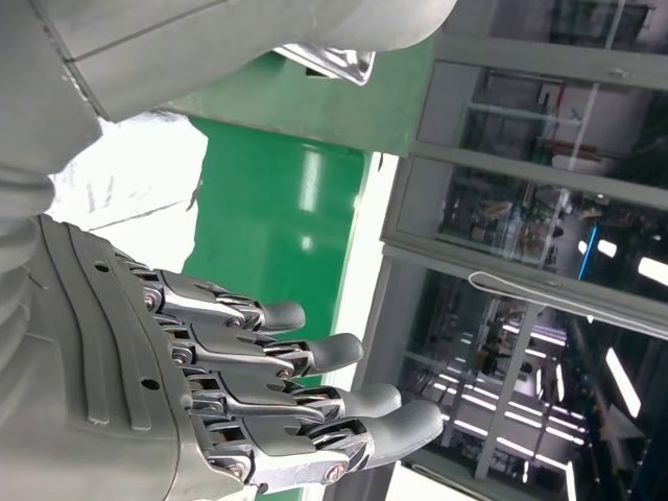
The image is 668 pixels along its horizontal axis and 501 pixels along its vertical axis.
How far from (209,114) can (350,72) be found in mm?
121

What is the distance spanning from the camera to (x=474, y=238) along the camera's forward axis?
2.79m

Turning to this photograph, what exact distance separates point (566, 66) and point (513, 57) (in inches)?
11.88

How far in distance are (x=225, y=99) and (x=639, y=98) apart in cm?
277.8

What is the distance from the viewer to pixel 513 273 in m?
2.56

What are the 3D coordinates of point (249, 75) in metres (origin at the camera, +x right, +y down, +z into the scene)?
(-0.074, -0.153, 0.398)

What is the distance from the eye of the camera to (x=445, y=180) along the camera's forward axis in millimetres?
2835

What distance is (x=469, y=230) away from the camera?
2.80 metres

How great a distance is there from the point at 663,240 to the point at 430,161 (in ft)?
4.42

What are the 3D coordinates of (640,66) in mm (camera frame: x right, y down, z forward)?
(1641, -988, 2366)

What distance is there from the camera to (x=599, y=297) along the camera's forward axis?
2.41 meters

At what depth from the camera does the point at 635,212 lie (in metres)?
2.42

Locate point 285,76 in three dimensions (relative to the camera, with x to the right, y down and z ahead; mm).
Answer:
(-47, -170, 443)

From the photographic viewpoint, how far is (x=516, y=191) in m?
2.68

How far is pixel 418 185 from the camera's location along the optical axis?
110.51 inches

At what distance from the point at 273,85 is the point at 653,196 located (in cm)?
259.3

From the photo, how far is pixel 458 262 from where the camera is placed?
2.63 m
